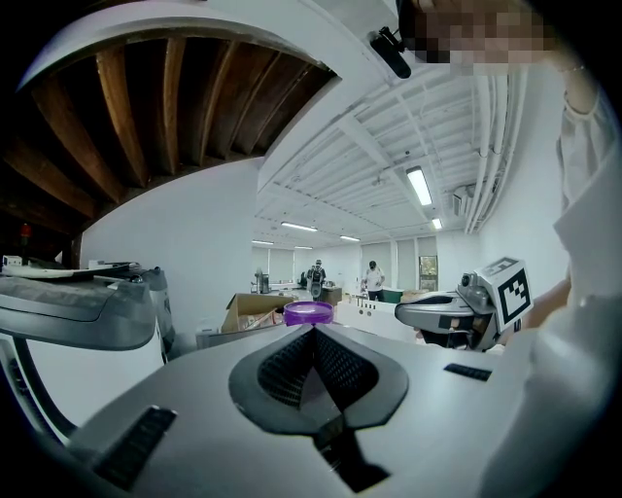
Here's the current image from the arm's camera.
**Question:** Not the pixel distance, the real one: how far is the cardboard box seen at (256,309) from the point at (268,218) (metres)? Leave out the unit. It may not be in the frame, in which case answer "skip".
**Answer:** 3.40

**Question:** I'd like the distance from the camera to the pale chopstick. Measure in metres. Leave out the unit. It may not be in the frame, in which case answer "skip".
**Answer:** skip

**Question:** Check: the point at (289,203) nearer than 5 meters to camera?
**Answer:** Yes.

